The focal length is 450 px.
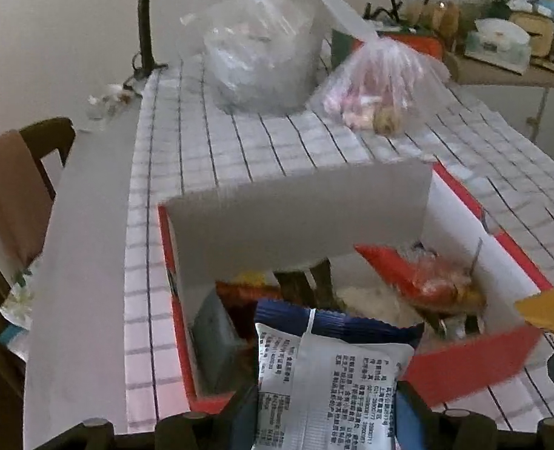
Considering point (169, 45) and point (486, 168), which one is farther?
point (169, 45)

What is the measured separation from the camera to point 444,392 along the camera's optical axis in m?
0.319

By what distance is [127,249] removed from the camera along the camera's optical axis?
0.508 m

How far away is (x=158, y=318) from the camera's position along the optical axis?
428 mm

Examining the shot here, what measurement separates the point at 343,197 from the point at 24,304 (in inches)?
23.93

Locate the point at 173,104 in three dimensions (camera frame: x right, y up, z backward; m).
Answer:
(-0.199, 0.231, -0.828)

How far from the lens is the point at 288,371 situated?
0.484 ft

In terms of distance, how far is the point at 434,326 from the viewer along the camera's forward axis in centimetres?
38.7

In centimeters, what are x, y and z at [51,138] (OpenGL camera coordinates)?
(-44.1, 17.9, -80.2)

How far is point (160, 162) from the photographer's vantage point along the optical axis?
0.667 m

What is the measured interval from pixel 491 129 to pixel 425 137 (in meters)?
0.155

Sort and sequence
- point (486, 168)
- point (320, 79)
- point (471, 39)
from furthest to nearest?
point (471, 39) > point (320, 79) > point (486, 168)

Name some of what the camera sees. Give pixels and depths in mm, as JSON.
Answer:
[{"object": "blue-and-white snack packet", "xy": [325, 415], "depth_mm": 137}, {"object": "red cardboard box", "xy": [470, 366], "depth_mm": 298}]

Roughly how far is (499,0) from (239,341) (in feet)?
4.148

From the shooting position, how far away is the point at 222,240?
0.435 m

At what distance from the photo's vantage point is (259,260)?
461mm

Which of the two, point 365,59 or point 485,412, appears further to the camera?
point 365,59

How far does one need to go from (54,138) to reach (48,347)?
1.764 feet
